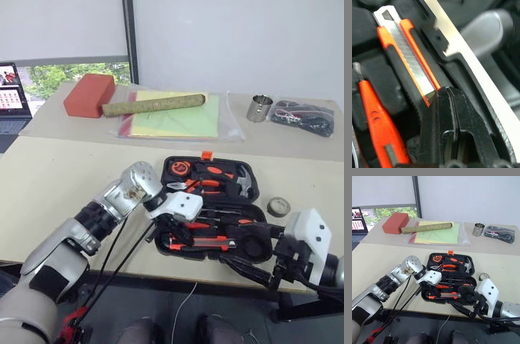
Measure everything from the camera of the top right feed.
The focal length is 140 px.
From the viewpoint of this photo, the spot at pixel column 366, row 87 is 101 mm away.
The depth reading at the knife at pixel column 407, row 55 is 112 mm.
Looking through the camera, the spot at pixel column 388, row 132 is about 93 mm away.
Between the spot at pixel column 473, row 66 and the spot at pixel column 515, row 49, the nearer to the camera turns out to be the spot at pixel column 473, row 66.
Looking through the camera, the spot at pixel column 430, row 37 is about 116 mm away.
